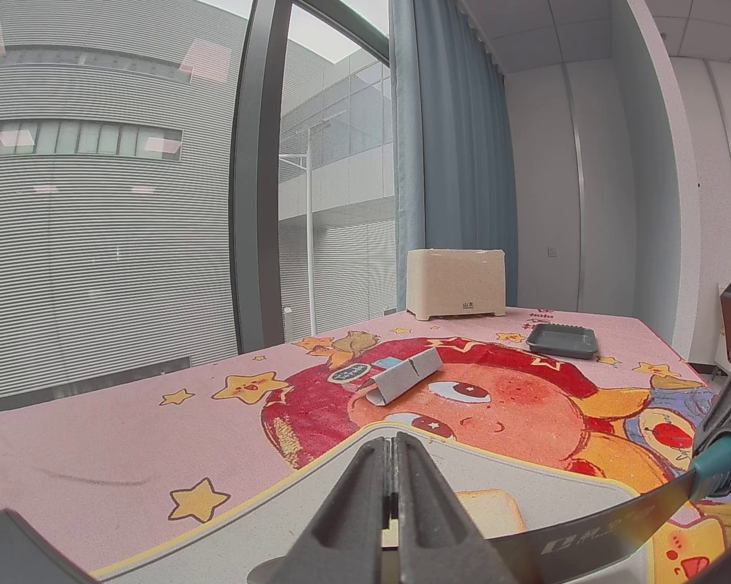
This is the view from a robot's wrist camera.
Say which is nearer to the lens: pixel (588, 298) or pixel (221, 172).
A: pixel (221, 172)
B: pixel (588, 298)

A

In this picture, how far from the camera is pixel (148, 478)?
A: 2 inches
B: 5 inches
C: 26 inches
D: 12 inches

B

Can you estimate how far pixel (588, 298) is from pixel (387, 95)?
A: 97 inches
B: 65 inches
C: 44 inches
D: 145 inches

A

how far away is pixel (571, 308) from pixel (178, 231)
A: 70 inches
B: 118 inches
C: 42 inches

B

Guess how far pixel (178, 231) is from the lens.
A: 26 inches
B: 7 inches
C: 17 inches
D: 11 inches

A

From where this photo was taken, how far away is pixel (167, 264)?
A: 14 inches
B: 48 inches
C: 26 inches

C

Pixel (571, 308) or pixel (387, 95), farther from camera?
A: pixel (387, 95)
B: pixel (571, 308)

B

